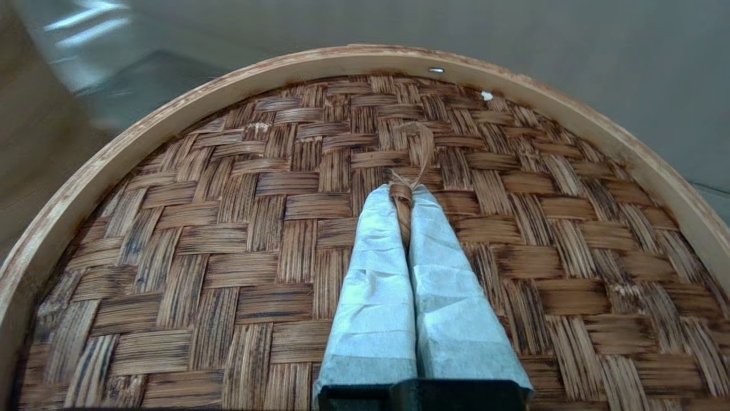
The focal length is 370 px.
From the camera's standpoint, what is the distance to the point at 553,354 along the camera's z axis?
0.132m

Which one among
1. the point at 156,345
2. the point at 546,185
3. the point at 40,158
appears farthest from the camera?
the point at 40,158

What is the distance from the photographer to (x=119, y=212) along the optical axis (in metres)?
0.166

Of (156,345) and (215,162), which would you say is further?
(215,162)

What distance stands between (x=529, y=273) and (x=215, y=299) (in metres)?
0.126

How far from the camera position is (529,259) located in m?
0.156

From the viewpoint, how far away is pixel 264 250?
15.5 cm

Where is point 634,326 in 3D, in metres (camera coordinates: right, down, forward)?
(0.101, 0.044, 0.138)

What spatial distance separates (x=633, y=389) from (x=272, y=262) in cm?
13.8

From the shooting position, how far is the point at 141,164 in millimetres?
185

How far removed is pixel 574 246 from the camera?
16.0 centimetres

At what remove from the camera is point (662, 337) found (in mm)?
136

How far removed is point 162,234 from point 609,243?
19.5 cm

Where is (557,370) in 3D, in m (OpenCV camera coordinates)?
(0.067, 0.057, 0.129)

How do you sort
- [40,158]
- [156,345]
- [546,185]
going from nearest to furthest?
[156,345] → [546,185] → [40,158]

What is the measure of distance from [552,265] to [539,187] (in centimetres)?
4.6

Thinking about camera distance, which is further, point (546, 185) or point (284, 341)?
point (546, 185)

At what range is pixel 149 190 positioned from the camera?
6.85 inches

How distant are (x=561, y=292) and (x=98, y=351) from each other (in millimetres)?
175

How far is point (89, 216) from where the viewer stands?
0.545 feet

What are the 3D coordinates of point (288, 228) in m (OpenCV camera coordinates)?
(-0.034, 0.009, 0.162)

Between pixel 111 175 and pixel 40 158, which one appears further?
pixel 40 158
